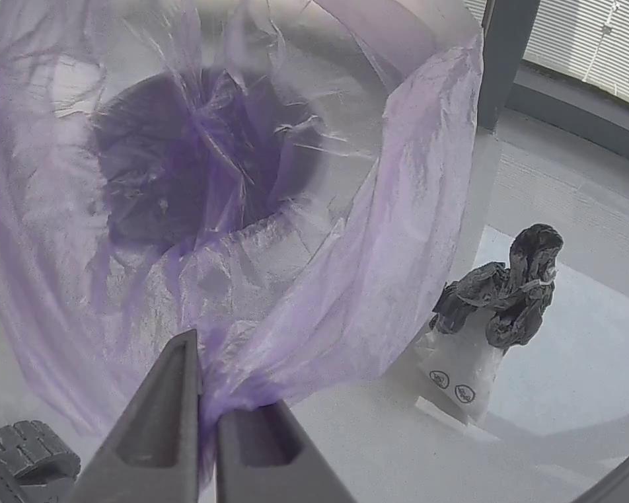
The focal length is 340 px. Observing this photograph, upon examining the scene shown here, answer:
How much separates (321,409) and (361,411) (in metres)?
0.043

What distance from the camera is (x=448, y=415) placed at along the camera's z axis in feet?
1.247

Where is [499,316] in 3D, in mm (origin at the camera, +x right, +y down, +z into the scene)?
(163, 61, 308)

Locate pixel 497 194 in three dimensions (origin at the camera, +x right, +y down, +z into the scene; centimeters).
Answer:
(28.2, -7.2, 52.1)

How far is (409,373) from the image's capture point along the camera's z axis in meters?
0.402

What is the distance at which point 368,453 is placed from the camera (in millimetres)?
358

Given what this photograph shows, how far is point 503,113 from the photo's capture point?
1.996 ft

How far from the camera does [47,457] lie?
0.242 metres

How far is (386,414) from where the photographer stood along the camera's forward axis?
378 mm

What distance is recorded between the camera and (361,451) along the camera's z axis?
14.11 inches

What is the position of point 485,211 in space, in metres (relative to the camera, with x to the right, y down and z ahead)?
(0.253, -0.048, 0.505)

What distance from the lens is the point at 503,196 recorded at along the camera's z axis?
20.44 inches

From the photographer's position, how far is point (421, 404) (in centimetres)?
38.6
